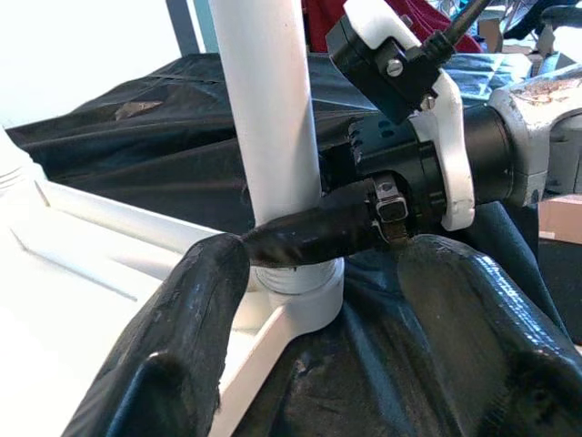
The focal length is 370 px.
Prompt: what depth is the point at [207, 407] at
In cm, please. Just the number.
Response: 7.0

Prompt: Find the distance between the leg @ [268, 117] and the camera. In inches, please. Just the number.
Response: 6.0

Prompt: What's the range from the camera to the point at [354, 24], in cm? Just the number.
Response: 13.1

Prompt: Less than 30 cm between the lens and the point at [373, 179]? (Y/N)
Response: Y.

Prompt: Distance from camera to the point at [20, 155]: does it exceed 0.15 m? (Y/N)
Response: Y.

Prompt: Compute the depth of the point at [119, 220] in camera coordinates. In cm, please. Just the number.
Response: 28.1

